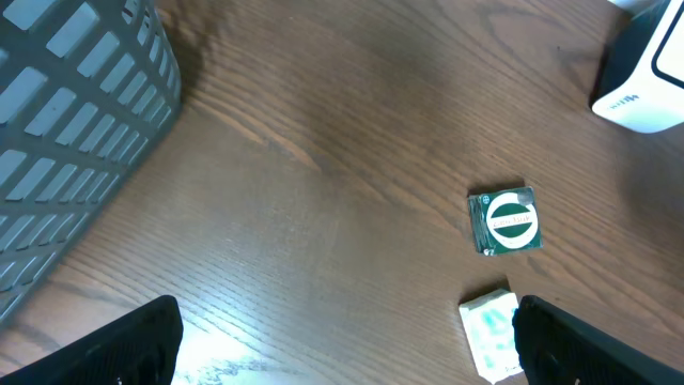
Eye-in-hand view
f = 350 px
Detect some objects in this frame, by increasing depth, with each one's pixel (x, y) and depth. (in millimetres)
1. gray plastic basket: [88, 89]; 177 mm
2. white packet: [486, 320]; 327 mm
3. small green box: [506, 221]; 346 mm
4. white and black device: [640, 89]; 353 mm

